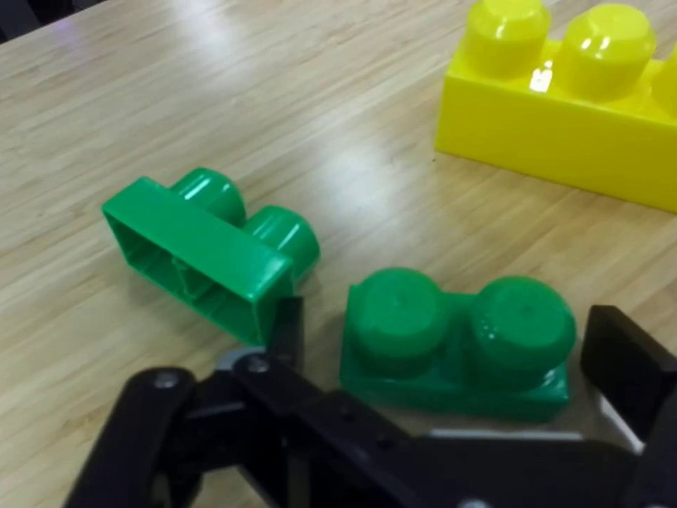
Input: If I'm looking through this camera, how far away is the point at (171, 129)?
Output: 0.222m or so.
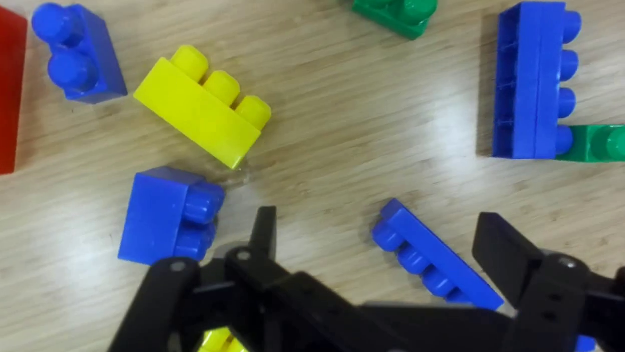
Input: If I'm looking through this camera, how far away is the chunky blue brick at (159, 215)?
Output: 0.257m or so.
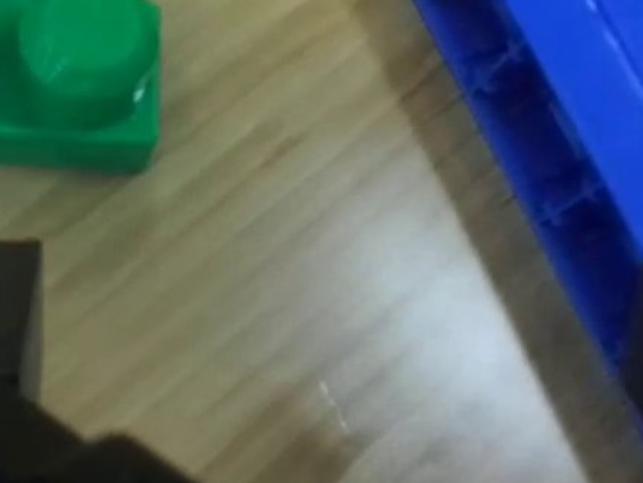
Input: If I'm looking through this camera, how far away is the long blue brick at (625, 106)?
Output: 0.220m or so.
